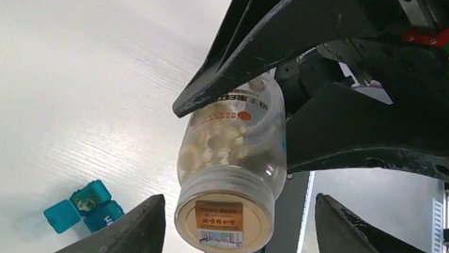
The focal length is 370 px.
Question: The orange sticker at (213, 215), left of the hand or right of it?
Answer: left

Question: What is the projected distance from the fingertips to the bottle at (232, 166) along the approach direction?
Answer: 10 mm

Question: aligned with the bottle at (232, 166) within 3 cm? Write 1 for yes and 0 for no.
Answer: 1

